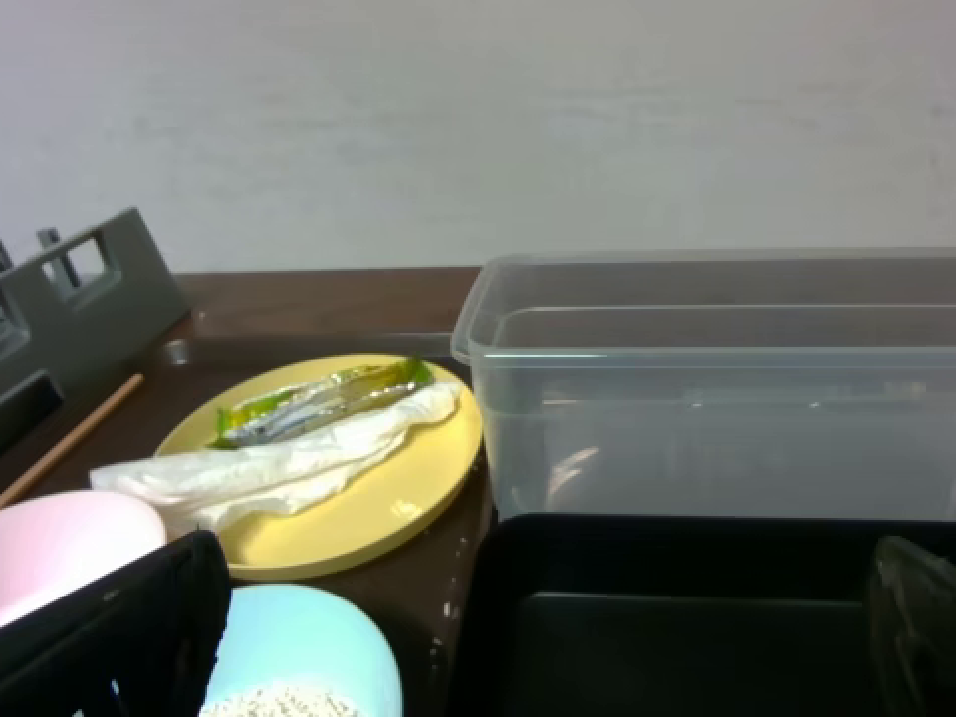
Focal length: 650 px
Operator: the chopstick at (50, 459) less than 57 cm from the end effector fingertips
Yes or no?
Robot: yes
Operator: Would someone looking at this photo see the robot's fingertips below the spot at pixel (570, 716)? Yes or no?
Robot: no
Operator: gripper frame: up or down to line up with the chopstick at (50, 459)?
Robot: down
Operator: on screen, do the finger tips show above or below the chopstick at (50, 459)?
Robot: below
